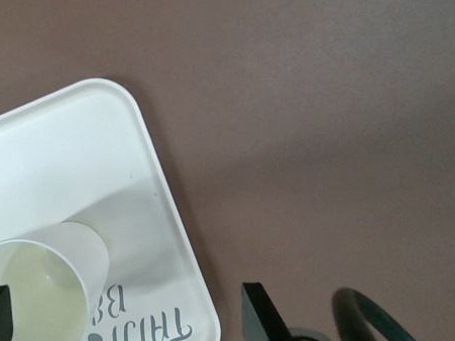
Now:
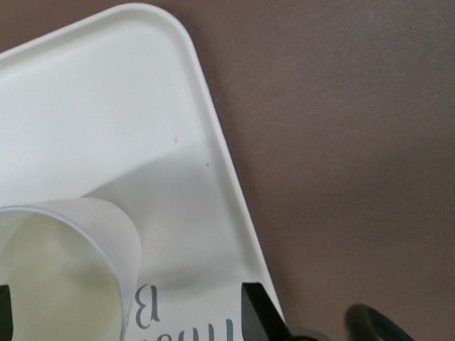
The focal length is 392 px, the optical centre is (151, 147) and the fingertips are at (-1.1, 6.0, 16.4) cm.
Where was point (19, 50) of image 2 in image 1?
[10, 114]
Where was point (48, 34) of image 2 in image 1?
[32, 102]
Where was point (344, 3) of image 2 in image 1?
[249, 72]
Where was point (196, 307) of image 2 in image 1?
[152, 300]
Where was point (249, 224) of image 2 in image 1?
[186, 238]
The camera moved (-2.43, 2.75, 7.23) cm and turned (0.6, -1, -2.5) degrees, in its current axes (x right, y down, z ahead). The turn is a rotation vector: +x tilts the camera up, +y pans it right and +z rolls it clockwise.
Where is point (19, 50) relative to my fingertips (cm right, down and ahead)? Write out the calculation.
In image 1: (10, 114)
Lens distortion: small
With the camera's turn undone = (10, 114) rotated by (-0.6, 1, 2.5) degrees = (19, 112)
Parallax in y = 112 - 50 = 62 px
Pixels from centre = 112 - 147 = -35 px
Depth = (focal length * move down - pixels from centre * move ahead) / parallax = (392 * 2.75 - (-35) * 7.23) / 62 = (1078 - (-253.05)) / 62 = 1331.05 / 62 = 21.5 cm
Right of the camera = (x - centre x) * depth / focal length = (19 - 151) * 21.5 / 392 = -7.2 cm
Down from the camera = (y - centre y) * depth / focal length = (50 - 147) * 21.5 / 392 = -5.3 cm
Offset = (right, down, depth) - fingertips = (-7.2, -5.3, 21.5) - (-1.1, 6.0, 16.4) = (-6.1, -11.3, 5.1) cm
Is that point where the fingertips would close? no
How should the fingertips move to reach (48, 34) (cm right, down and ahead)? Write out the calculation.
In image 1: (32, 102)
Lens distortion: small
With the camera's turn undone = (32, 102) rotated by (-0.6, 1, 2.5) degrees = (42, 101)
Parallax in y = 101 - 34 = 67 px
Pixels from centre = 101 - 147 = -46 px
Depth = (focal length * move down - pixels from centre * move ahead) / parallax = (392 * 2.75 - (-46) * 7.23) / 67 = (1078 - (-332.58)) / 67 = 1410.58 / 67 = 21.1 cm
Right of the camera = (x - centre x) * depth / focal length = (48 - 151) * 21.1 / 392 = -5.5 cm
Down from the camera = (y - centre y) * depth / focal length = (34 - 147) * 21.1 / 392 = -6.1 cm
Offset = (right, down, depth) - fingertips = (-5.5, -6.1, 21.1) - (-1.1, 6.0, 16.4) = (-4.4, -12.1, 4.7) cm
Is that point where the fingertips would close? no
